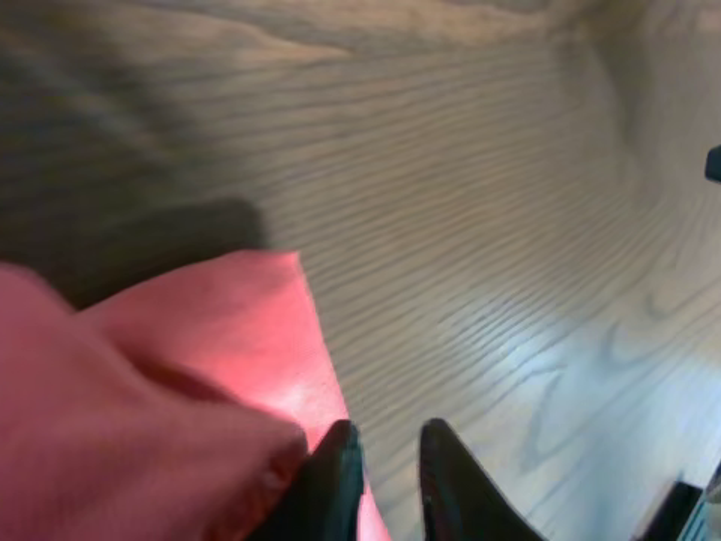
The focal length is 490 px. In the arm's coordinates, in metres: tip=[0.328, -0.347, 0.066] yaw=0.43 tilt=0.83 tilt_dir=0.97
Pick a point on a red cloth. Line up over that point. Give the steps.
Red cloth: at (134, 377)
Spot straight below the gripper: (243, 379)
Gap right in the image ~ -0.027 m
Gap up in the image ~ 0.005 m
Image right, in the arm's axes = (cos(yaw), sin(yaw)) = (cos(0.43), sin(0.43)) = (0.909, 0.417)
Image up, in the arm's axes = (-sin(yaw), cos(yaw)) = (-0.417, 0.909)
Move = gap right * image right + gap up * image up = -0.027 * (0.909, 0.417) + 0.005 * (-0.417, 0.909) = (-0.027, -0.007) m
New position = tip + move = (0.328, -0.347) + (-0.027, -0.007) = (0.301, -0.354) m
Length of the move = sqrt((-0.027)**2 + (-0.007)**2) = 0.028 m
Lined up before moving (within 0.02 m)? 0.028 >= 0.02, so no
